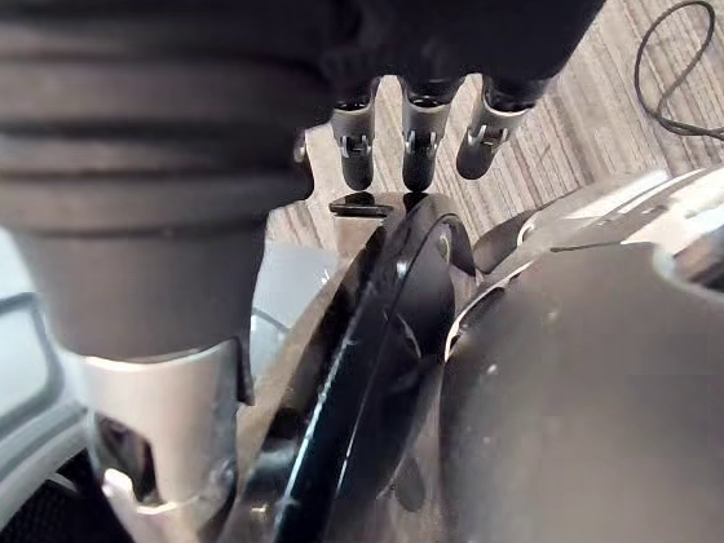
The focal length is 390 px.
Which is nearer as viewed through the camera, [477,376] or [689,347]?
[689,347]

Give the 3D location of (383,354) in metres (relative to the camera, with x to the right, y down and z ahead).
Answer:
(0.005, 0.021, 0.096)

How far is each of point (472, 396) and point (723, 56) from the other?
650mm

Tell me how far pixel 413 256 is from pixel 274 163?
2.87 inches

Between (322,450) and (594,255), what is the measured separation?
0.385 feet

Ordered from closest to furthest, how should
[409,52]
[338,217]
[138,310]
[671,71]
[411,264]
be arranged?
[138,310] → [409,52] → [411,264] → [338,217] → [671,71]

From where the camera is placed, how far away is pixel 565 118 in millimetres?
552

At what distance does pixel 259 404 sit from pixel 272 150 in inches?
1.86

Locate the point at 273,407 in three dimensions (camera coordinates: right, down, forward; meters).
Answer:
(-0.017, 0.026, 0.073)

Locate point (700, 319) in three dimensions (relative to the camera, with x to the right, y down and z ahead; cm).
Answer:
(7.6, 1.1, 8.6)

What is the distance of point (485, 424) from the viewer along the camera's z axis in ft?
0.338

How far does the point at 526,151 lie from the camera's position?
0.570 meters

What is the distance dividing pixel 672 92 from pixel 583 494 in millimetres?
634

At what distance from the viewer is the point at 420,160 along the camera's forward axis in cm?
16.4

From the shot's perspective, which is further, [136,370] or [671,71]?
[671,71]

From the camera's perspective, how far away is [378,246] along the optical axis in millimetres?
112

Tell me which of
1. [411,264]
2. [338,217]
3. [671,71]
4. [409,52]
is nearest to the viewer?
[409,52]

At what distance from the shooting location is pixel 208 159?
4.6 centimetres

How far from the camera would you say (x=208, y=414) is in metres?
0.057

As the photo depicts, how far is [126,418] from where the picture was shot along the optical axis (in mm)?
54

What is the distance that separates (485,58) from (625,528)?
0.089 meters

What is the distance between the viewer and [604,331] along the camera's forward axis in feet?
0.333

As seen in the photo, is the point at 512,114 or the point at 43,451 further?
the point at 43,451
